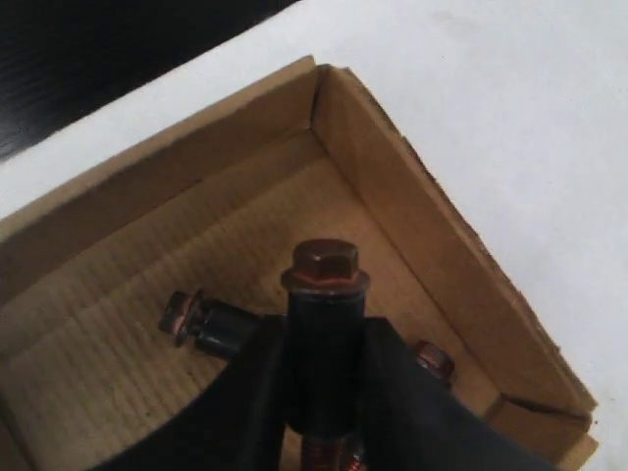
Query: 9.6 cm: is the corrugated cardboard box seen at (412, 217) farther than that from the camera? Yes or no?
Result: Yes
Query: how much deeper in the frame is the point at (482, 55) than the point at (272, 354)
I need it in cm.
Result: I'd say 13.4 cm.
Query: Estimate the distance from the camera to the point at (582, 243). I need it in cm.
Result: That's 21.7 cm.
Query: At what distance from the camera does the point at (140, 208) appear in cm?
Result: Close to 17.5 cm.
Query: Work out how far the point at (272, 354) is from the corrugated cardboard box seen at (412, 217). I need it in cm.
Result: It comes to 9.7 cm.
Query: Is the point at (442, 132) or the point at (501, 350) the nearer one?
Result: That's the point at (501, 350).
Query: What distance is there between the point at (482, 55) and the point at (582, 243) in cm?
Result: ~9.7 cm
